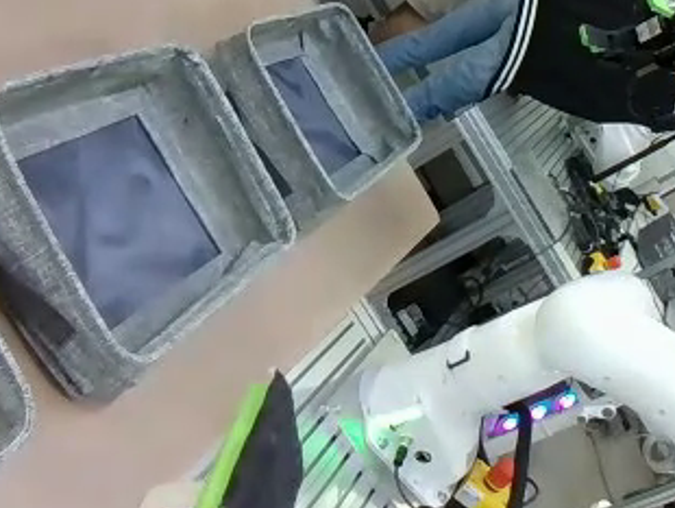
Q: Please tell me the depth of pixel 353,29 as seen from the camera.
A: 104.4 centimeters or so.
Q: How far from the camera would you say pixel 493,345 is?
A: Around 96.4 centimeters.
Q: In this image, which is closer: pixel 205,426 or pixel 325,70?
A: Pixel 205,426, by the look of it.
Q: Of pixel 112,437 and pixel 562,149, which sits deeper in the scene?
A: Pixel 562,149 is farther.
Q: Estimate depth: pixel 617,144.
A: Approximately 274.5 centimeters.
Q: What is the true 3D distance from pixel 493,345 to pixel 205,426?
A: Somewhere around 42.9 centimeters.
